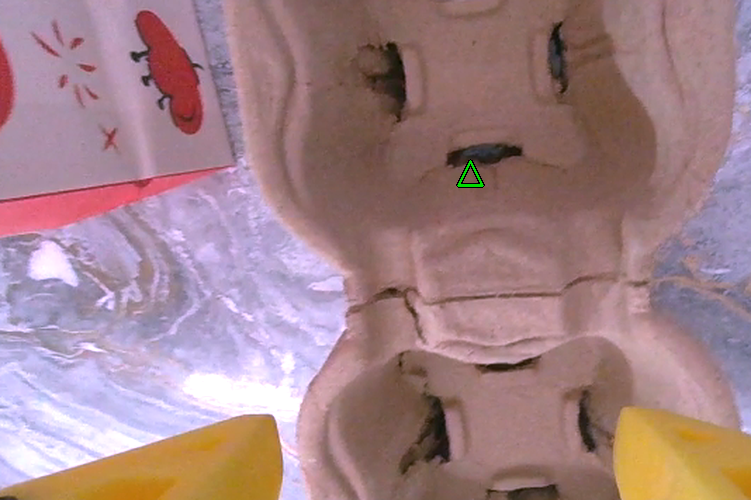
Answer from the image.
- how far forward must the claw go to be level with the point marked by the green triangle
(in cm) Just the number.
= 7.8
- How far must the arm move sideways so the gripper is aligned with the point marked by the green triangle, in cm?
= right: 0.7
